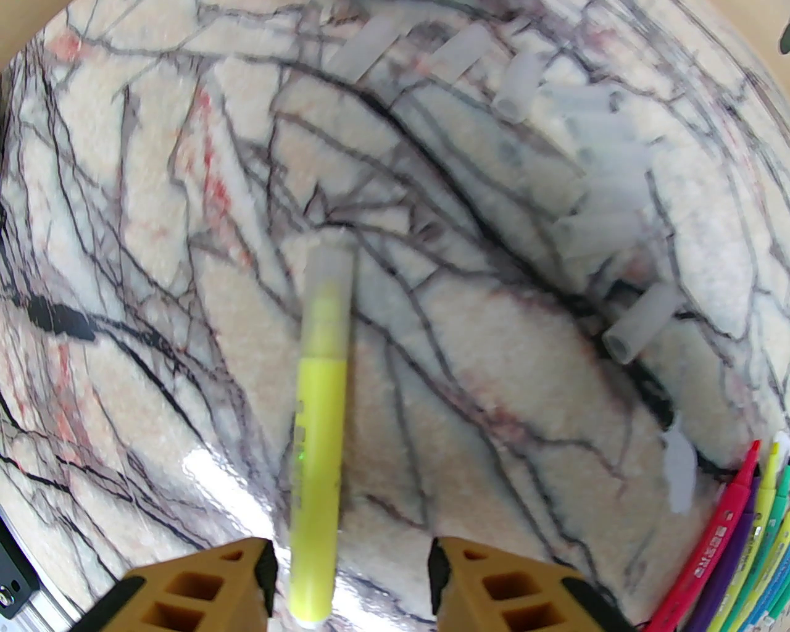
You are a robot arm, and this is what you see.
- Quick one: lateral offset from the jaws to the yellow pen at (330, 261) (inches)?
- Left: 0.4 inches.
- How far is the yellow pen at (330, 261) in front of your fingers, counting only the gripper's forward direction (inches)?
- About 3.0 inches.
